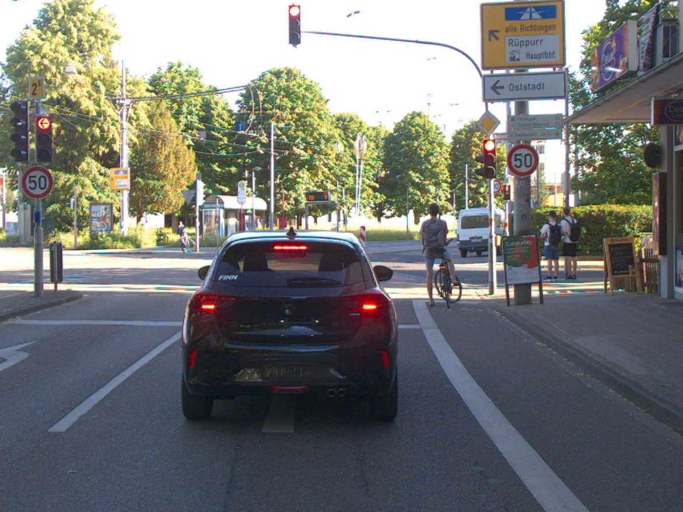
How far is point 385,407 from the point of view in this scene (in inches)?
287

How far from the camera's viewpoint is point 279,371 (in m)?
6.89

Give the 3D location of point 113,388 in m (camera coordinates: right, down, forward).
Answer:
(-2.11, 1.16, 8.71)

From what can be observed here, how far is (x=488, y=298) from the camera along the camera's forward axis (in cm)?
1976

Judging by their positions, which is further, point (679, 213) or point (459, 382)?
point (679, 213)

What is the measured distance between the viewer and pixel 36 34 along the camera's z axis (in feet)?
188

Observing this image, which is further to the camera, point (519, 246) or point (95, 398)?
point (519, 246)

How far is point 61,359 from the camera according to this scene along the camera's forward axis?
10.4m

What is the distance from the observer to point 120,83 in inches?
2328

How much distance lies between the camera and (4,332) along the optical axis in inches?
507

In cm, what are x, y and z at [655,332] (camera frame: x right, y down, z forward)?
(395, 91, 1193)

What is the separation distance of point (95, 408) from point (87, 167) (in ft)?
176

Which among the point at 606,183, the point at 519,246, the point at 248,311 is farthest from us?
the point at 606,183

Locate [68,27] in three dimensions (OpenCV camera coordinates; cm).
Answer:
(-1683, -1345, 5749)

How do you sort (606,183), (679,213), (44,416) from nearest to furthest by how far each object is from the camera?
(44,416) < (679,213) < (606,183)

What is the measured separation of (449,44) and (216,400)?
1461 cm

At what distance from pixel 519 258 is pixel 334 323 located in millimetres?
31623

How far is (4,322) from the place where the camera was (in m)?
13.9

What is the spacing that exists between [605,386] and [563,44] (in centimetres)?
979

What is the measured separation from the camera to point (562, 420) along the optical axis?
754 centimetres

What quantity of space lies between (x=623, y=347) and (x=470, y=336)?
264cm

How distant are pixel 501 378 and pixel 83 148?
5313 centimetres

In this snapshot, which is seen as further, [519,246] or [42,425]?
[519,246]
